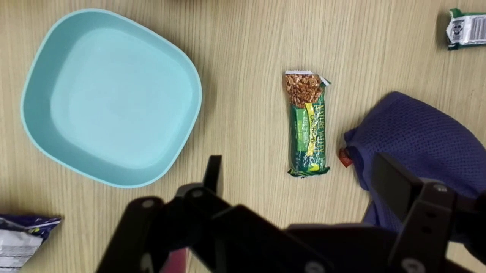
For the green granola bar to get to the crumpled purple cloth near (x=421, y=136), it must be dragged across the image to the right.
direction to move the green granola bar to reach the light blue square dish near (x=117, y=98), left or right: left
